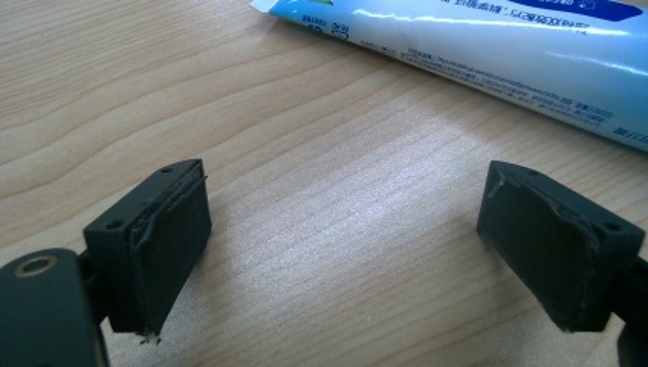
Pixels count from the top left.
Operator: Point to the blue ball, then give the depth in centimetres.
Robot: I can't answer that: there isn't a blue ball in the photo.
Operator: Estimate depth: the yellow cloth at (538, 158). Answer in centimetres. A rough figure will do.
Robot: I don't see any yellow cloth in this image.
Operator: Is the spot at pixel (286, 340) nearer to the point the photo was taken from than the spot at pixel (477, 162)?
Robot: yes
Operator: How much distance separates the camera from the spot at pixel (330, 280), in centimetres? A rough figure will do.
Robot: Roughly 10 centimetres.
